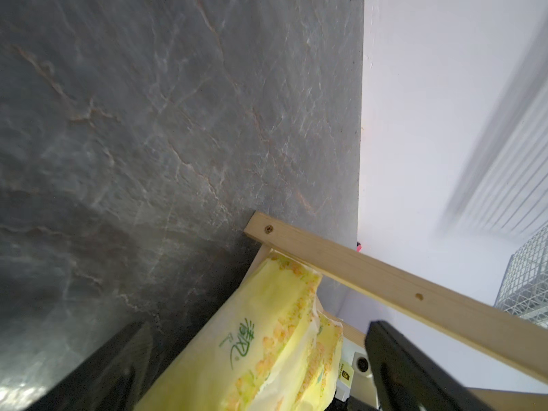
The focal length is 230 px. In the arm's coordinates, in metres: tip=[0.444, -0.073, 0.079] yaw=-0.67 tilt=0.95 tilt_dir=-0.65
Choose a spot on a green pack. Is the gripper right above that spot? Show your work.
Green pack: at (242, 348)
Where the gripper would land: (163, 271)
Gap right in the image ≈ 0.006 m
Gap up in the image ≈ -0.025 m
Image right, in the arm's axes = (cos(yaw), sin(yaw)) = (cos(-0.67), sin(-0.67)) = (0.784, -0.621)
Image up, in the arm's axes = (-sin(yaw), cos(yaw)) = (0.621, 0.784)
Move = gap right × image right + gap up × image up = 0.006 × (0.784, -0.621) + (-0.025) × (0.621, 0.784) = (-0.011, -0.023) m
New position = tip + move = (0.444, -0.073) + (-0.011, -0.023) = (0.433, -0.096) m
Length of the move = √((-0.011)² + (-0.023)²) = 0.025 m
Lined up (within 0.02 m)? 0.025 ≥ 0.02, so no
